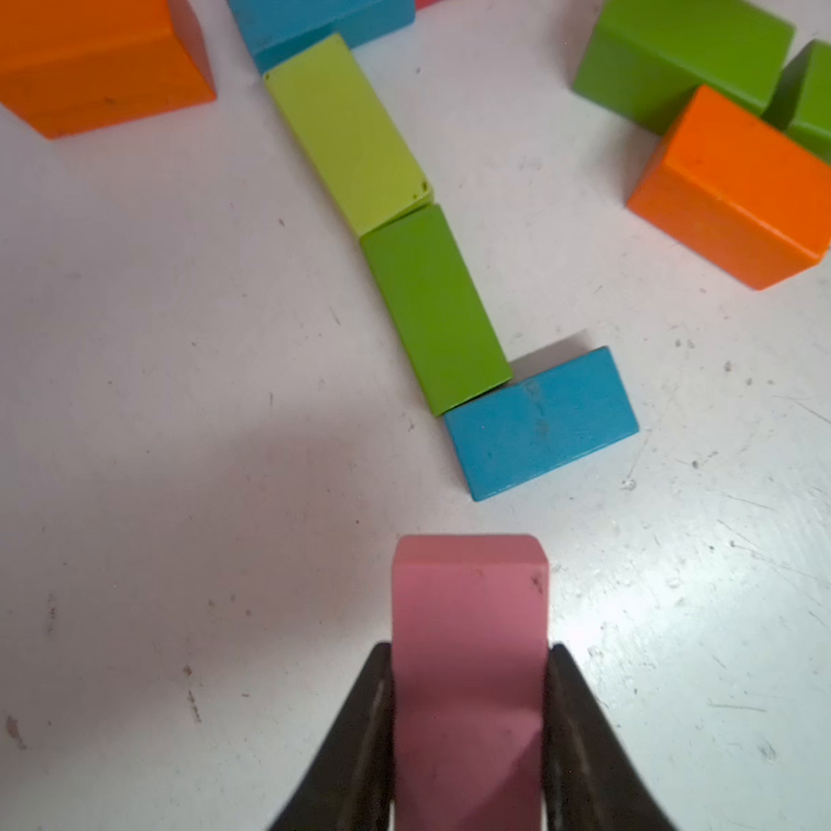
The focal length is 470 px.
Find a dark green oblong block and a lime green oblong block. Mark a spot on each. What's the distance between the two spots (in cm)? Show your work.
Dark green oblong block: pixel (435, 311), depth ≈ 15.1 cm
Lime green oblong block: pixel (348, 134), depth ≈ 15.2 cm
Offset in the image plane ≈ 6.1 cm
Depth offset = 15.2 - 15.1 = 0.1 cm
Straight-line distance = √(offset in the image plane² + depth offset²) = √(6.1² + 0.1²) = 6.1 cm
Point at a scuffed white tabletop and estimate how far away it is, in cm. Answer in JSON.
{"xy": [50, 433], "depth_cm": 15.5}
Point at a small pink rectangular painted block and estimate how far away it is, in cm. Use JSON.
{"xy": [470, 598], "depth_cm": 8.4}
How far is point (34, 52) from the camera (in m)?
0.133
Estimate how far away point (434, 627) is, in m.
0.083
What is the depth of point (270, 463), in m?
0.159
